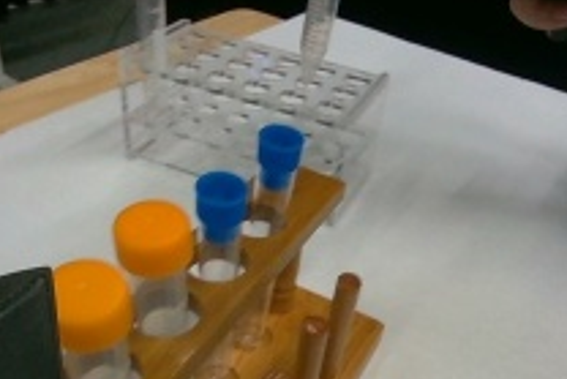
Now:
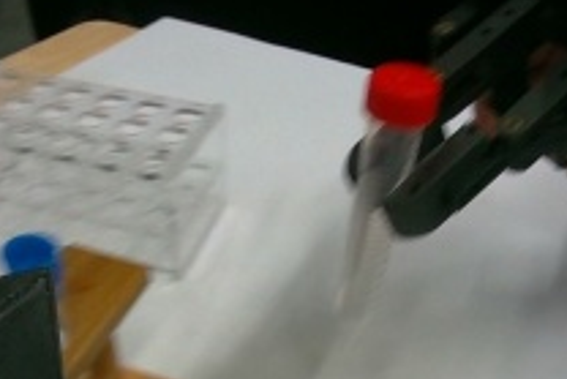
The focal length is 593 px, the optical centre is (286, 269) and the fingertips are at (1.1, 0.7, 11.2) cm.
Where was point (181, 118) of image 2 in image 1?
[349, 82]
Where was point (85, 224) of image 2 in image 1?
[253, 167]
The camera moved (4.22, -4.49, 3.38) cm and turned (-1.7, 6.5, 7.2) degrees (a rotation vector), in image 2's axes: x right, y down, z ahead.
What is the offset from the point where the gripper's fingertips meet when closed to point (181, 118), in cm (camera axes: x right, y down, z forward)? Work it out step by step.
Same point in image 1: (349, 82)
Lens distortion: small
Without the rotation = (349, 82) rotated by (1.7, -6.5, -7.2) degrees = (257, 61)
Shift in x = 257 − 181 = 76 px
Pixels from centre = 257 − 286 = -29 px
Depth = (focal length × move right − pixels from centre × move ahead) ÷ shift = (593 × 4.22 − (-29) × 3.38) ÷ 76 = (2502.46 − (-98.02)) ÷ 76 = 2600.48 ÷ 76 = 34.2 cm
Right of the camera = (x − centre x) × depth ÷ focal length = (181 − 286) × 34.2 ÷ 593 = -6.1 cm
Down from the camera = (y − centre y) × depth ÷ focal length = (118 − 269) × 34.2 ÷ 593 = -8.7 cm
From the fingertips = (right, down, depth) − fingertips = (-6.1, -8.7, 34.2) − (1.1, 0.7, 11.2) = (-7.2, -9.4, 23.0) cm
Between the fingers? no
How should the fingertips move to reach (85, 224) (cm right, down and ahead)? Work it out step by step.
Same point in image 1: (253, 167)
Lens distortion: small
Without the rotation = (253, 167) rotated by (1.7, -6.5, -7.2) degrees = (171, 157)
Shift in x = 171 − 85 = 86 px
Pixels from centre = 171 − 286 = -115 px
Depth = (focal length × move right − pixels from centre × move ahead) ÷ shift = (593 × 4.22 − (-115) × 3.38) ÷ 86 = (2502.46 − (-388.7)) ÷ 86 = 2891.16 ÷ 86 = 33.6 cm
Right of the camera = (x − centre x) × depth ÷ focal length = (85 − 286) × 33.6 ÷ 593 = -11.4 cm
Down from the camera = (y − centre y) × depth ÷ focal length = (224 − 269) × 33.6 ÷ 593 = -2.5 cm
From the fingertips = (right, down, depth) − fingertips = (-11.4, -2.5, 33.6) − (1.1, 0.7, 11.2) = (-12.5, -3.2, 22.4) cm
Between the fingers? no
